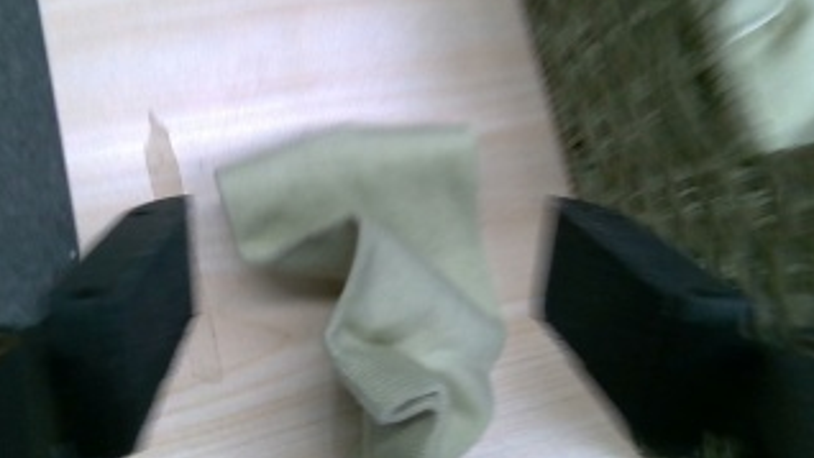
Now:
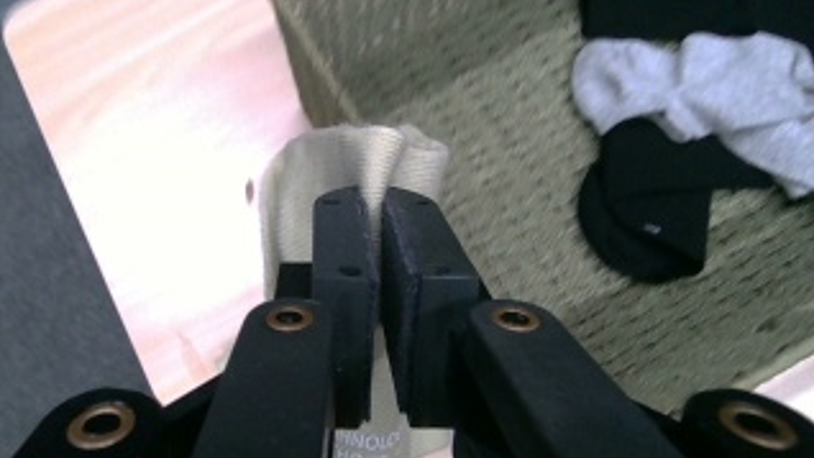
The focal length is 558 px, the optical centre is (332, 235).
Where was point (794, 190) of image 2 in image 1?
out of view
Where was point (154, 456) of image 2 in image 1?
on the gripper
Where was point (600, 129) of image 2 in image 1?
out of view
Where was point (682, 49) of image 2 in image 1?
out of view
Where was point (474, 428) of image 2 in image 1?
on the gripper
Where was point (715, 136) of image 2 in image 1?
out of view
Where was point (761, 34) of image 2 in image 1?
out of view
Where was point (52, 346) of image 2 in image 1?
out of view
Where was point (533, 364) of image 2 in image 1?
on the gripper
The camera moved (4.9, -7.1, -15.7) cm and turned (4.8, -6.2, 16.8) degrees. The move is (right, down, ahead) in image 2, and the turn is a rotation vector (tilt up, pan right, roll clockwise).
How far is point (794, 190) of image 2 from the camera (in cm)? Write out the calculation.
Same point in image 1: out of view, so can't triangulate
Estimated depth ≈ 32.6 cm
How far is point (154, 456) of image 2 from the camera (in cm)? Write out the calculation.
Same point in image 1: it moves with the camera, so can't triangulate
Estimated depth ≈ 5.9 cm
